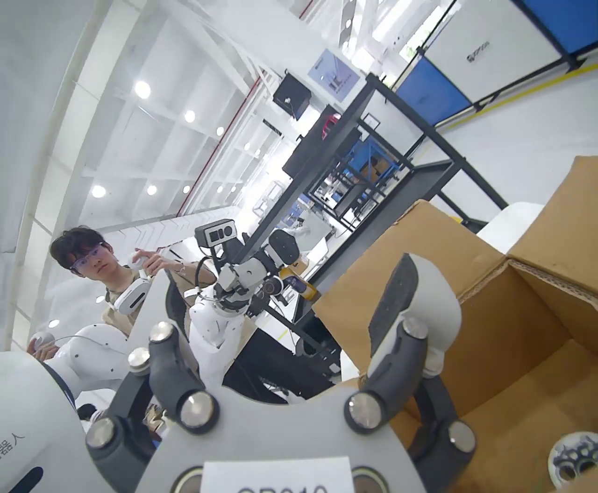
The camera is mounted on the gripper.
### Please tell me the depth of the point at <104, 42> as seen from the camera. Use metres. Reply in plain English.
Measured from the camera, the point at <104, 42> is 2.455 metres away.

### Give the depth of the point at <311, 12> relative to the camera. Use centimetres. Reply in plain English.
The camera is separated from the point at <311, 12> by 349.0 centimetres.

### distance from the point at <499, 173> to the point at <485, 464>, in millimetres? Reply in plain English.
Straight-line distance, the point at <499, 173> to the point at <485, 464>: 2055 millimetres.

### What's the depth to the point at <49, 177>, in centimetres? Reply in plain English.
The distance between the lens and the point at <49, 177> is 295.6 centimetres.

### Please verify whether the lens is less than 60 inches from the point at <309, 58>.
Nope

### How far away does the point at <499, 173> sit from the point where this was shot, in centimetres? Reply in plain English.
The distance from the camera to the point at <499, 173> is 157.2 centimetres.

